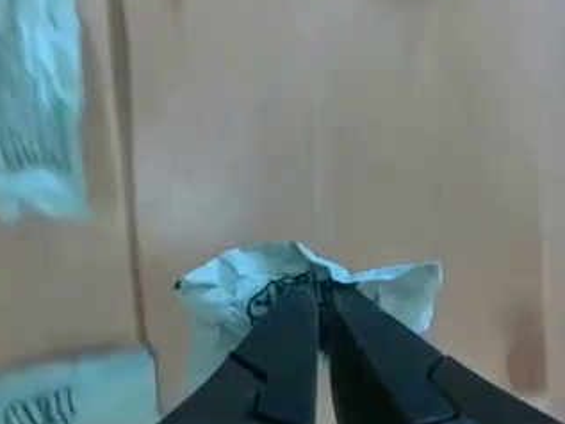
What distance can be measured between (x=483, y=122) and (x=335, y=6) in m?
0.039

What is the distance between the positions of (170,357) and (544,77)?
0.098 meters

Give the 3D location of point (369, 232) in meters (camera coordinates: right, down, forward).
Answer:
(0.018, 0.004, 0.122)

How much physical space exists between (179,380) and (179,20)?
0.248ft

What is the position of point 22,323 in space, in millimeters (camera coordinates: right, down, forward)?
(-56, 24, 123)

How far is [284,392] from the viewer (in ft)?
0.215

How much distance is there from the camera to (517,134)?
0.120 meters

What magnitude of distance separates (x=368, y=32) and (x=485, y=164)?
0.120 feet

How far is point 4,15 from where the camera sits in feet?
0.376

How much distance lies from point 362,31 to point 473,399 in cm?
8.0

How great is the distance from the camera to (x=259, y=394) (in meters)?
0.065

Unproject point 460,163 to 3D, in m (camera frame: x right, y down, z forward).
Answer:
(0.037, -0.010, 0.121)

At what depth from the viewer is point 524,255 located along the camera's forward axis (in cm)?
12.2

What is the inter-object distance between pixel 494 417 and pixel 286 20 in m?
0.087

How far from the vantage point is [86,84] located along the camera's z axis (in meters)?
0.120

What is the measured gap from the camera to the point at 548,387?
123 millimetres

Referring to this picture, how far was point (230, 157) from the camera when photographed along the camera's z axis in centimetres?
12.1

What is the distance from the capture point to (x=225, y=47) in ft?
0.393
